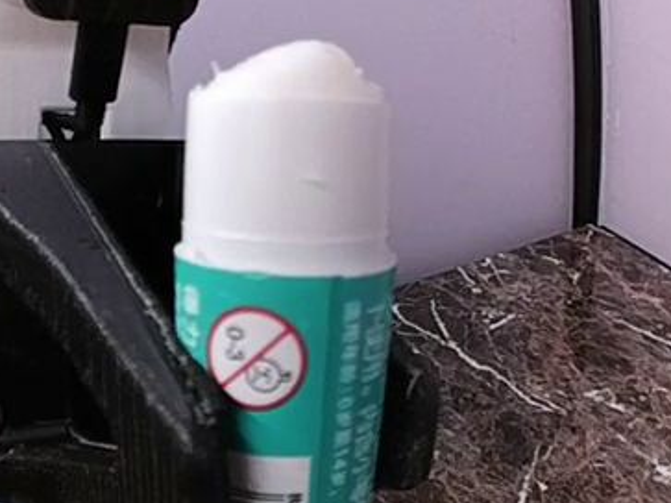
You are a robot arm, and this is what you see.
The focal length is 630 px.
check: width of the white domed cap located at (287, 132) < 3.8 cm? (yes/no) yes
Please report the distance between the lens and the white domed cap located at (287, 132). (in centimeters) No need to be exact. 6 cm
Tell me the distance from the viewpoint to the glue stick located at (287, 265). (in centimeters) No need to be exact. 6 cm
